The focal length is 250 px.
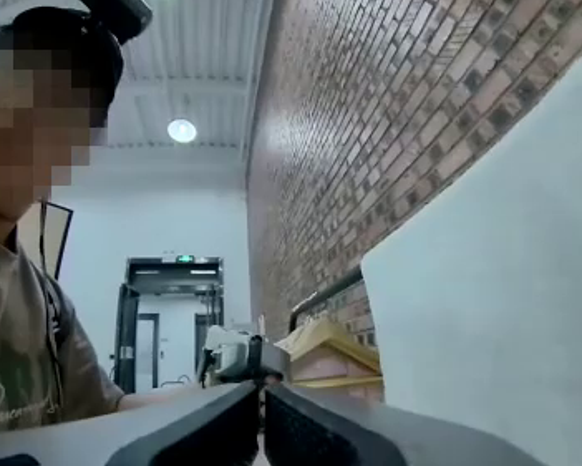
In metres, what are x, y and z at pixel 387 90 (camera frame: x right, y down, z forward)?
(0.341, -0.500, 0.812)

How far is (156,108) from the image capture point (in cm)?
467.3

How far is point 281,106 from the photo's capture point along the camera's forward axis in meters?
2.391

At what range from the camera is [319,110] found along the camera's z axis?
1.427m

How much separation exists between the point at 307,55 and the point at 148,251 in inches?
177.48

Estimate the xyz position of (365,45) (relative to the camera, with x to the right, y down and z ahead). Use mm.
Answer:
(319, -769, 909)

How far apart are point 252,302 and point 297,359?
3800 millimetres

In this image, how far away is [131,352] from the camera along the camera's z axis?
358.0 centimetres

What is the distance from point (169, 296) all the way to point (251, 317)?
1.760 meters

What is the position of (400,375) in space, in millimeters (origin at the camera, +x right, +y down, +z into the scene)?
(142, 175, 277)

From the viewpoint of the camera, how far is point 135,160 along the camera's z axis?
17.716 ft

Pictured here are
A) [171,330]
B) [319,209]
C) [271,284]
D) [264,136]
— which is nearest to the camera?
[319,209]

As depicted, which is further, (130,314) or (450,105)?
(130,314)

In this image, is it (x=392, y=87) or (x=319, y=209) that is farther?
(x=319, y=209)

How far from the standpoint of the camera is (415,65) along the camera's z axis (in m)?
0.663

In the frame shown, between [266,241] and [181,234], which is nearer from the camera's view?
[266,241]

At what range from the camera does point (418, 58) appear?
0.646m

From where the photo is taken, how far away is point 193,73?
425.1 cm

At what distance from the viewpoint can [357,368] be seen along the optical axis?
59.3 centimetres

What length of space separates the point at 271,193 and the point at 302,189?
114.2 centimetres

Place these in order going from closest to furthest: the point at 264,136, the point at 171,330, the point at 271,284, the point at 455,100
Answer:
the point at 455,100
the point at 271,284
the point at 264,136
the point at 171,330

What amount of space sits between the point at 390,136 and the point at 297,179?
1.068 m

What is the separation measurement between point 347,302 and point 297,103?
1.537 meters
